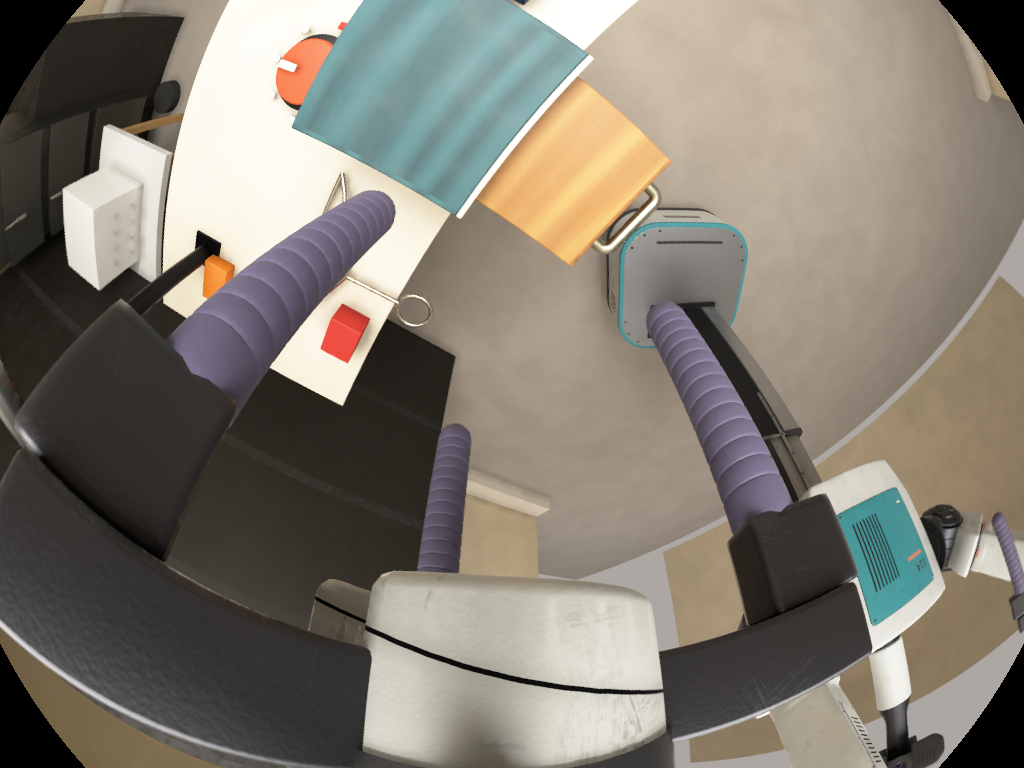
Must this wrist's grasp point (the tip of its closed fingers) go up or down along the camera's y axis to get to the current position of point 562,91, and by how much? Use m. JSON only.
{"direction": "up", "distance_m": 0.226}

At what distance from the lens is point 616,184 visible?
0.299 meters

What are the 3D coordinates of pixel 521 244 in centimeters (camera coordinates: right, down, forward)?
(3.6, -53.2, 124.7)

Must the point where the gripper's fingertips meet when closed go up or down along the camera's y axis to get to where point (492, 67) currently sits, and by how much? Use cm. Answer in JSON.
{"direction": "up", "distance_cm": 24.2}

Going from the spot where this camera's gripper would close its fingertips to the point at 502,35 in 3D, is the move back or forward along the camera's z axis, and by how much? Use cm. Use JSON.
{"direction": "forward", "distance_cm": 4.3}

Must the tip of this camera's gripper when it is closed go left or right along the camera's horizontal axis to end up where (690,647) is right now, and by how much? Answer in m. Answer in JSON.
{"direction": "right", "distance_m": 0.035}

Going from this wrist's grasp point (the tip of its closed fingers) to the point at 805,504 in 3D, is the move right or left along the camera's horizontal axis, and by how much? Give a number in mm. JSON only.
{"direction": "right", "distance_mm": 72}

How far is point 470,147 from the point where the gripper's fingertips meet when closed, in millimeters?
221

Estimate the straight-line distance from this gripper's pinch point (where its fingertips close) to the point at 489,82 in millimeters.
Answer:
243

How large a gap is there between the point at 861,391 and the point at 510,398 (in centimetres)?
283.1

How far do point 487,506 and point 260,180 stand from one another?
2.293 m

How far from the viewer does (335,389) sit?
2.266 feet

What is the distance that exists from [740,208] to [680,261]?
1.609 ft

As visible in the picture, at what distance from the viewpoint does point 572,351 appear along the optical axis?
159.5 centimetres

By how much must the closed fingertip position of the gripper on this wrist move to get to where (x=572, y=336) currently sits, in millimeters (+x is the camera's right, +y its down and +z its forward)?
(278, -192, 1398)

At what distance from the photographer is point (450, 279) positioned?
134.8 cm

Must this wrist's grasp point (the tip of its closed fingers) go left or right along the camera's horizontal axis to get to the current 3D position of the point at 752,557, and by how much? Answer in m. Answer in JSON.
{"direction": "right", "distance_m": 0.056}

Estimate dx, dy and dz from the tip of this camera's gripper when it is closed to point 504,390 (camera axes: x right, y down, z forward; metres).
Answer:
(-0.033, 0.056, 1.628)

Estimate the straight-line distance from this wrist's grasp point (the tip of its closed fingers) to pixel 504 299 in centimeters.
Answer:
131.6

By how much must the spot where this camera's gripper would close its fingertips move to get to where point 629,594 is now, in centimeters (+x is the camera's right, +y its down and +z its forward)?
(2.2, 5.4, -9.6)
